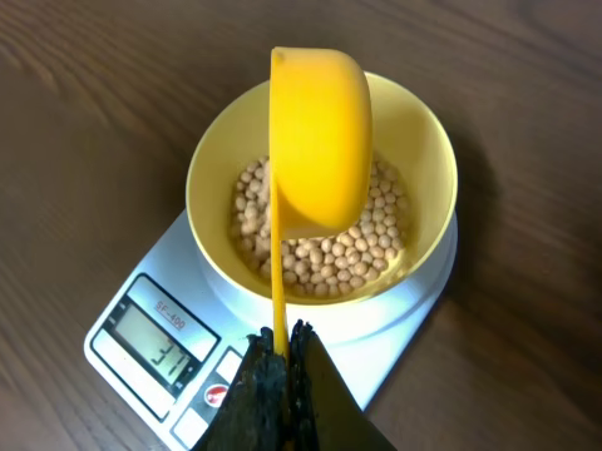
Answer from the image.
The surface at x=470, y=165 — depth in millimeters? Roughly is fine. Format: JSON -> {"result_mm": 265}
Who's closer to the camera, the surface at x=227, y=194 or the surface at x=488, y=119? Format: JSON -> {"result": "surface at x=227, y=194"}
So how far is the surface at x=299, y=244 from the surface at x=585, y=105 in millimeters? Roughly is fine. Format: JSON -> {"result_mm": 211}
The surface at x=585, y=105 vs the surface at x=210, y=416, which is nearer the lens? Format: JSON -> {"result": "surface at x=210, y=416"}
